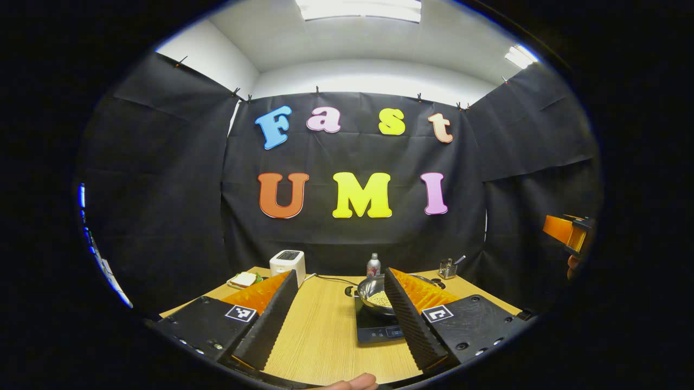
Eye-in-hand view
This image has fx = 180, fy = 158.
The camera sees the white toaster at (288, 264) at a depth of 59.7cm.
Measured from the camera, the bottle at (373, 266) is 66.5cm away.
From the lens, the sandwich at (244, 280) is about 54.7cm away.
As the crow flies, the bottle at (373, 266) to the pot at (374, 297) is 19.3cm.
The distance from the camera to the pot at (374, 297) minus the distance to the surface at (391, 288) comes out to 36.0cm.
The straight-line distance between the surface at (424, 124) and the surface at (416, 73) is 87.2cm.
